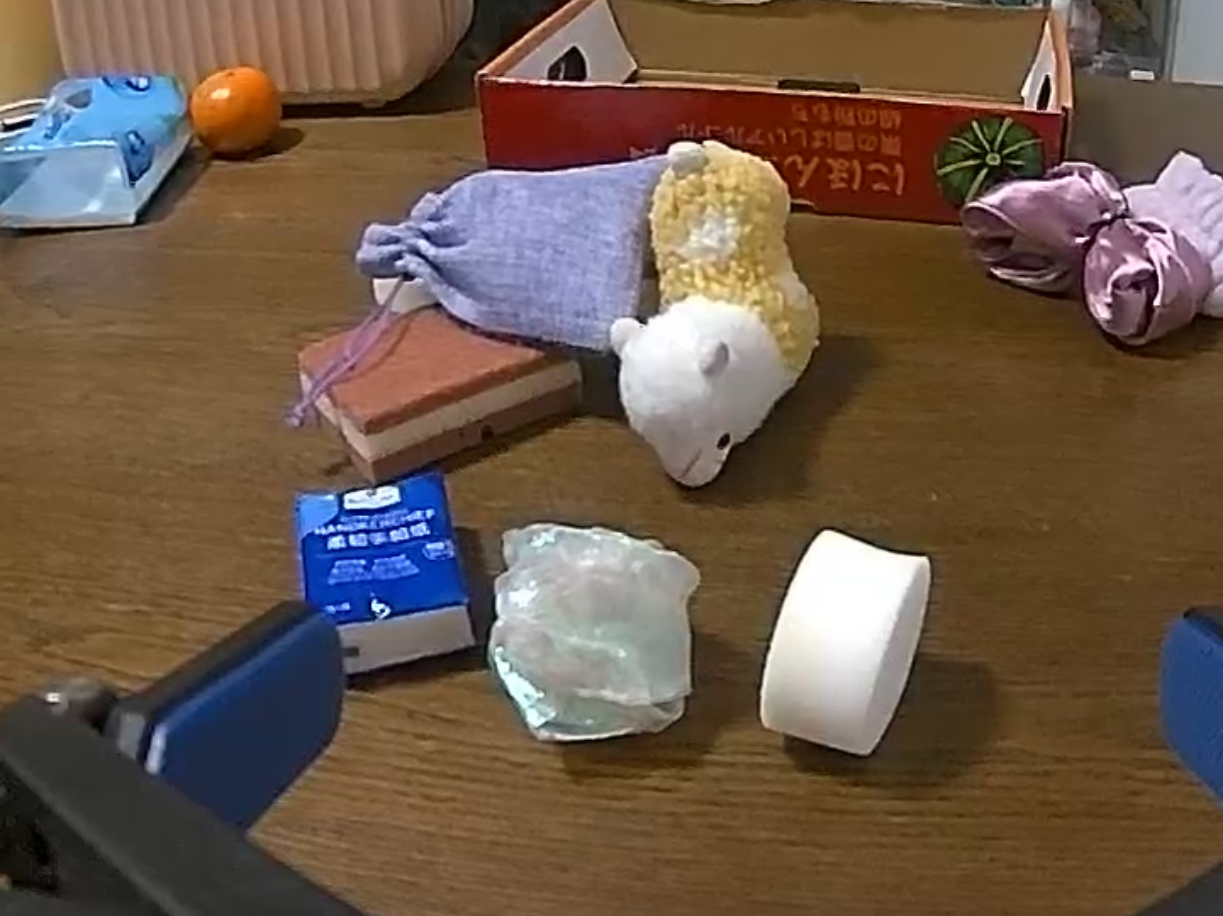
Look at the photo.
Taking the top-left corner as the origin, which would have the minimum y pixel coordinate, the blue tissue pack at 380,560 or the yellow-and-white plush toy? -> the yellow-and-white plush toy
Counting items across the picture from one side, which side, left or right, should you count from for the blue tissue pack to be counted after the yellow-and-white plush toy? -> right
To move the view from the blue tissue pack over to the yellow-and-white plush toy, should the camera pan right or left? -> right
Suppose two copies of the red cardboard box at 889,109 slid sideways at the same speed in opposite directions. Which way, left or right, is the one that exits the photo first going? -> right
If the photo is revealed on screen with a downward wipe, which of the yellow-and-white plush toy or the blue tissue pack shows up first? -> the yellow-and-white plush toy
